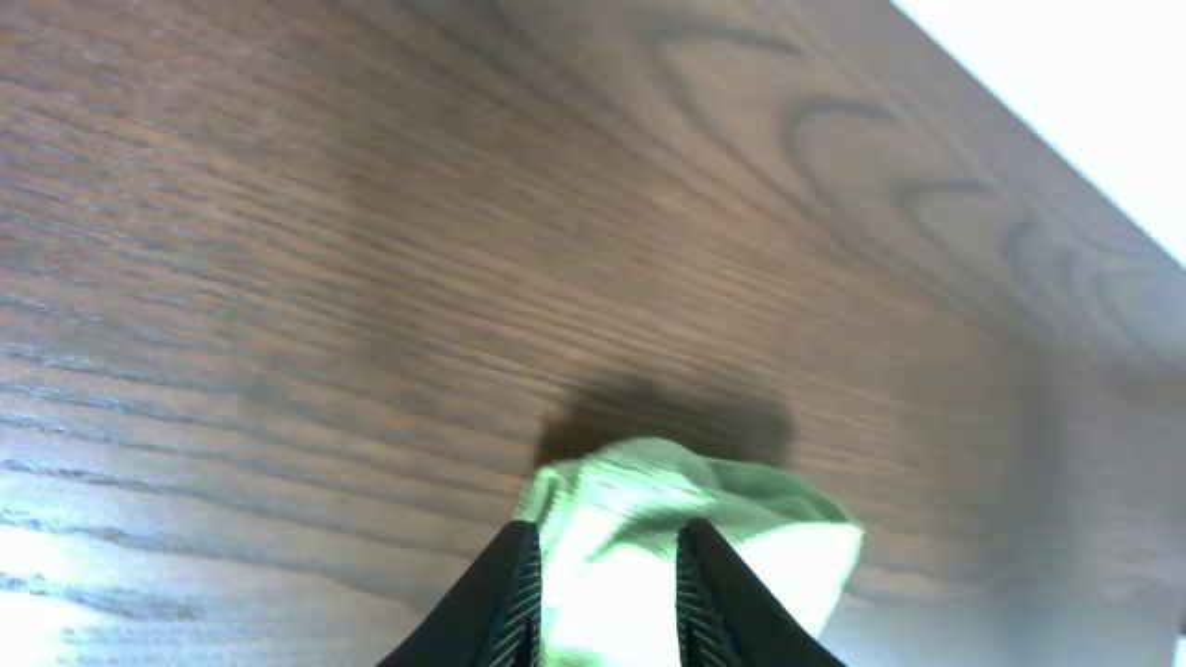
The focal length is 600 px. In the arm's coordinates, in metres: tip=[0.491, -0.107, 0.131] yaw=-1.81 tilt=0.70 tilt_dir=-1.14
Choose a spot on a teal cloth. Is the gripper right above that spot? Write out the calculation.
Teal cloth: at (612, 501)
Spot straight below the gripper: (381, 414)
Error right in the image ≈ 0.067 m
Error up in the image ≈ -0.030 m
Image right, in the arm's axes = (cos(yaw), sin(yaw)) = (cos(-1.81), sin(-1.81)) = (-0.237, -0.972)
Image up, in the arm's axes = (-sin(yaw), cos(yaw)) = (0.972, -0.237)
Move = error right * image right + error up * image up = 0.067 * (-0.237, -0.972) + (-0.030) * (0.972, -0.237) = (-0.045, -0.058) m
Goal = tip + move = (0.491, -0.107) + (-0.045, -0.058) = (0.446, -0.165) m
Length of the move = sqrt((-0.045)^2 + (-0.058)^2) = 0.073 m
Lined up (within 0.02 m)? 0.073 >= 0.02, so no
